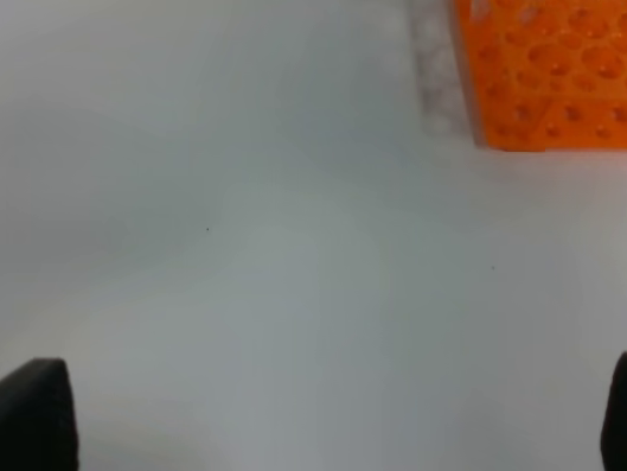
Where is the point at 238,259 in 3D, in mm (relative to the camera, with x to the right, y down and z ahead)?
(-38, 12, 371)

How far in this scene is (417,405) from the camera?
0.341 meters

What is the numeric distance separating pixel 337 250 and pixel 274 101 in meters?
0.110

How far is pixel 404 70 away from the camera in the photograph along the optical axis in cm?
47.1

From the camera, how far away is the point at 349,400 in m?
0.337

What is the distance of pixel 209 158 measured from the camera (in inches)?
15.92

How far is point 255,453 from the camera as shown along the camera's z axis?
1.042ft

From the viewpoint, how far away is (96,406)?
4.34 inches

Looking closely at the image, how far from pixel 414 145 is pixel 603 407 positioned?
339 mm

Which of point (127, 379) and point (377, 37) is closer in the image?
point (127, 379)

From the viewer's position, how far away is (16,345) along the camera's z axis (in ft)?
1.075

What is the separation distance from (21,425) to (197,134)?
327 mm

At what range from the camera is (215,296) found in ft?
1.174

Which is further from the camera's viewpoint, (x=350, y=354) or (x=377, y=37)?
(x=377, y=37)

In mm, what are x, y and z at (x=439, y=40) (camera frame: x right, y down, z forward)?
(86, -133, 493)

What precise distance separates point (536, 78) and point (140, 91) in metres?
0.236

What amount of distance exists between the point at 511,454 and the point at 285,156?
0.652 ft

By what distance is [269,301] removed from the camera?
0.360 metres

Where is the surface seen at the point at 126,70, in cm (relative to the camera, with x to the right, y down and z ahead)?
(-11.1, -9.8, 43.1)

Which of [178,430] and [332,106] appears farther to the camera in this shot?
[332,106]

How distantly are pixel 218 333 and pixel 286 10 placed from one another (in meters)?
0.245
